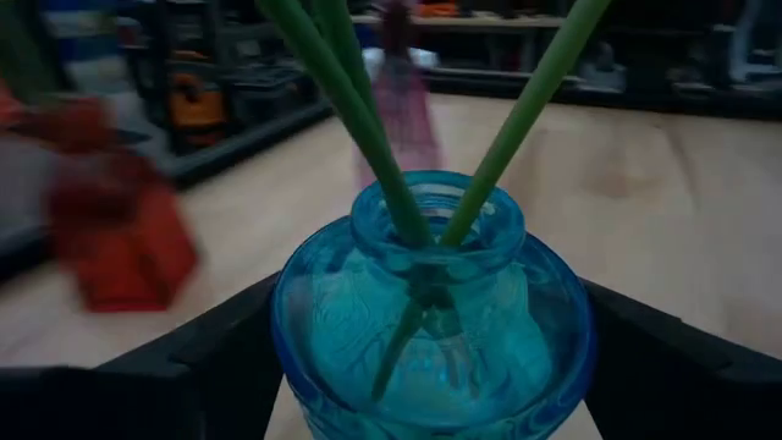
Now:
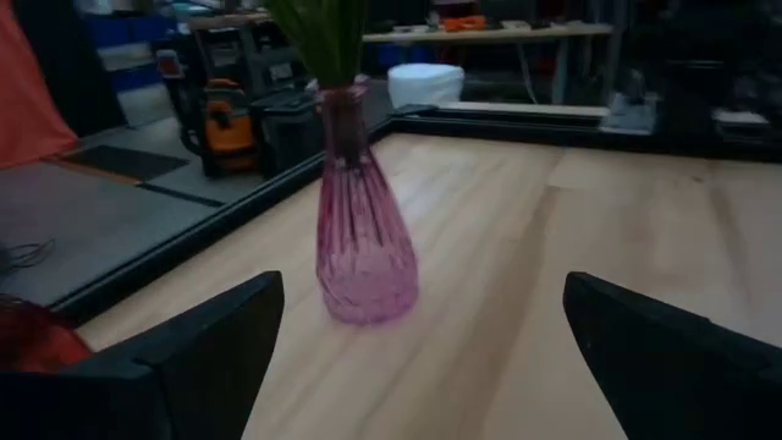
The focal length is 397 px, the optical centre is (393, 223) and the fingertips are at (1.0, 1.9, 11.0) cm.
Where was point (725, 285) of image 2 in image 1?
[681, 189]
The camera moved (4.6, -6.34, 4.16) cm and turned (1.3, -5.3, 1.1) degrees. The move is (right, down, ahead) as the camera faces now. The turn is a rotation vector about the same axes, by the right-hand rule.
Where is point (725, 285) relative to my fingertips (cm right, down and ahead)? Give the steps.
Same point in image 1: (681, 189)
Lens distortion: small
Corrected for the turn = (681, 189) rotated by (-1.3, 5.3, -1.1) degrees = (740, 190)
Parallax in y = 190 - 285 = -95 px
Pixels from centre = 190 - 223 = -33 px
Depth = (focal length * move down - pixels from centre * move ahead) / parallax = (397 * (-6.34) - (-33) * 4.16) / (-95) = (-2516.98 - (-137.28)) / (-95) = -2379.7 / (-95) = 25.0 cm
Right of the camera ≈ 21.2 cm
Down from the camera ≈ 4.0 cm
From the fingertips = (right, down, depth) - fingertips = (21.2, 4.0, 25.0) - (1.0, 1.9, 11.0) = (20.2, 2.1, 14.0) cm
Between the fingers? no
